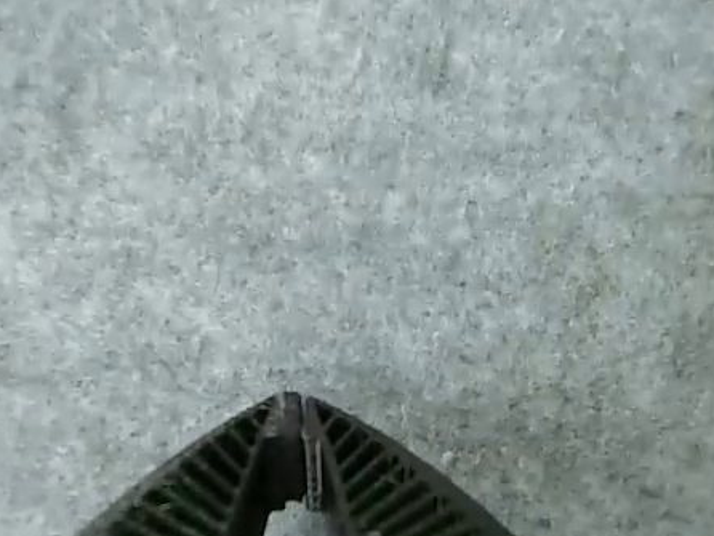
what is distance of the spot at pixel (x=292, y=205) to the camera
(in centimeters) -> Roughly 14.3 centimeters.
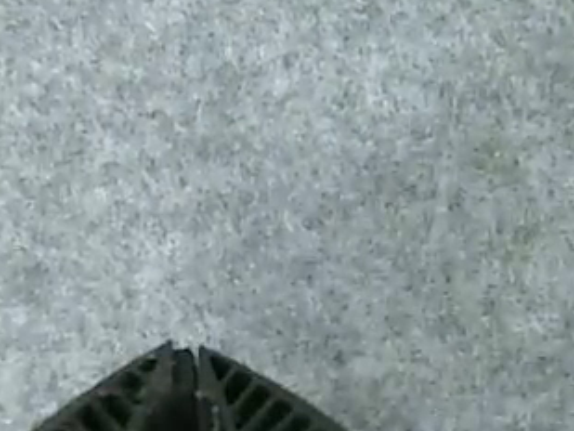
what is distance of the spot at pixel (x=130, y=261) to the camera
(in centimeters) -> Roughly 15.9 centimeters.
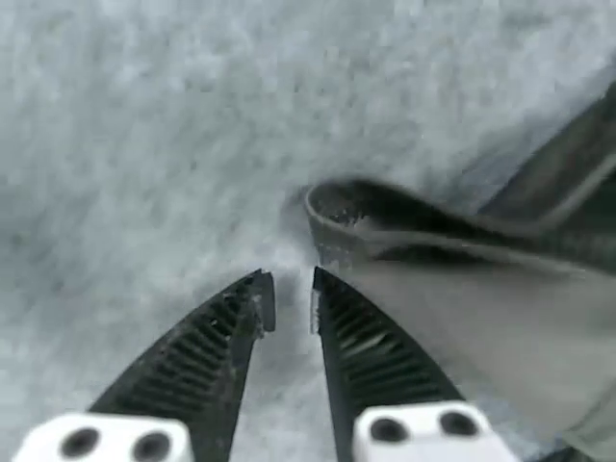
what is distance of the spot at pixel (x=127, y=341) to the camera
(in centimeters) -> Roughly 13.5 centimeters.
